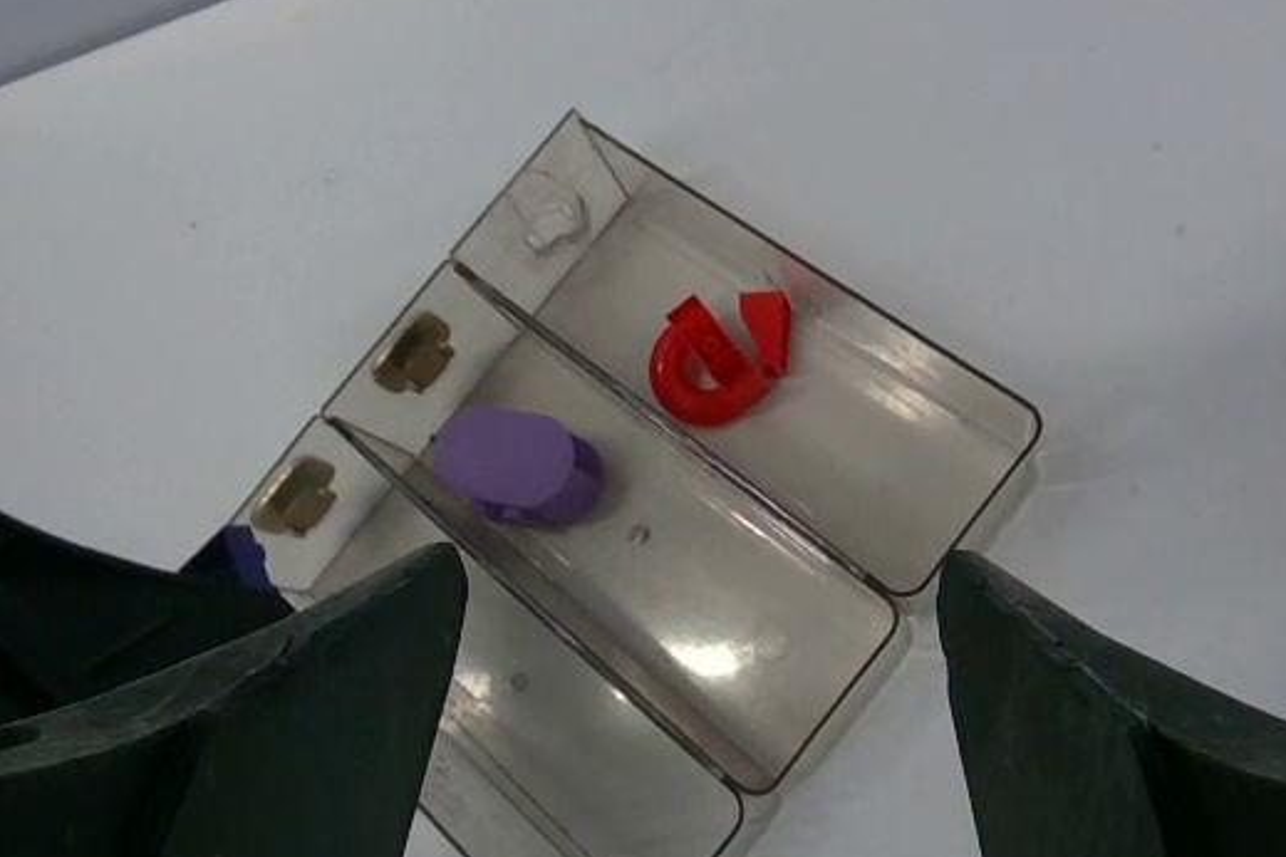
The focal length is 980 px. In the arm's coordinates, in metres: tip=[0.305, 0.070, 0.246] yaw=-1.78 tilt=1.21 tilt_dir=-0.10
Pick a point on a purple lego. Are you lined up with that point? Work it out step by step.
Purple lego: at (516, 464)
Spot straight below the gripper: (895, 692)
Gap right in the image ≈ -0.140 m
Gap up in the image ≈ 0.086 m
Image right, in the arm's axes = (cos(yaw), sin(yaw)) = (cos(-1.78), sin(-1.78)) = (-0.208, -0.978)
Image up, in the arm's axes = (-sin(yaw), cos(yaw)) = (0.978, -0.208)
Move = gap right × image right + gap up × image up = -0.140 × (-0.208, -0.978) + 0.086 × (0.978, -0.208) = (0.113, 0.119) m
New position = tip + move = (0.305, 0.070) + (0.113, 0.119) = (0.418, 0.189) m
Distance to move = √(0.113² + 0.119²) = 0.164 m
Lined up (within 0.02 m)? 0.164 ≥ 0.02, so no
